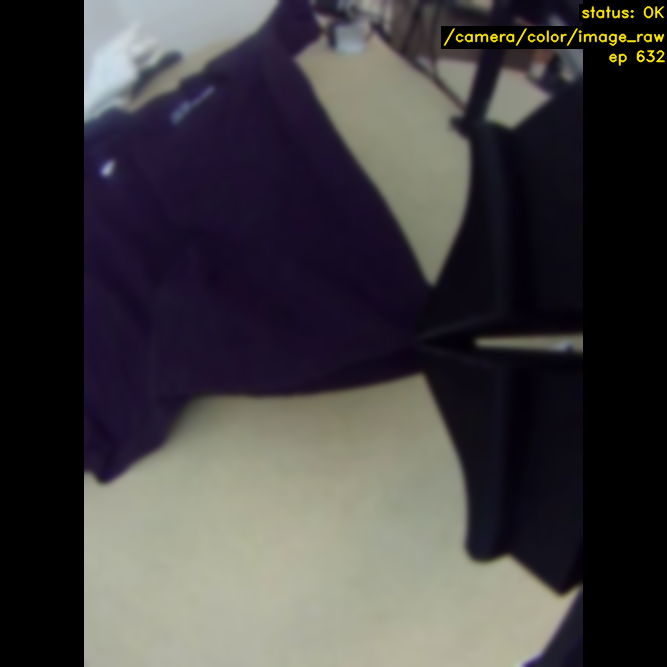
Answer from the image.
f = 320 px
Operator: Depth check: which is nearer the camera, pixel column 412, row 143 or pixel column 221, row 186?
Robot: Pixel column 221, row 186
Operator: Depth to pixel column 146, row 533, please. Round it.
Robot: About 21 centimeters
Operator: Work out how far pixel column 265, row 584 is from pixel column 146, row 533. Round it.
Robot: About 12 centimeters
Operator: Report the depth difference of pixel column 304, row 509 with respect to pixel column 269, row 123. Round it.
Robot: About -6 centimeters
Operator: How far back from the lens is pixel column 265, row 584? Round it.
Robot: About 19 centimeters
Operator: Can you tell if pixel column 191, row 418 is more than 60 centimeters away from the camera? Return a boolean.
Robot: False
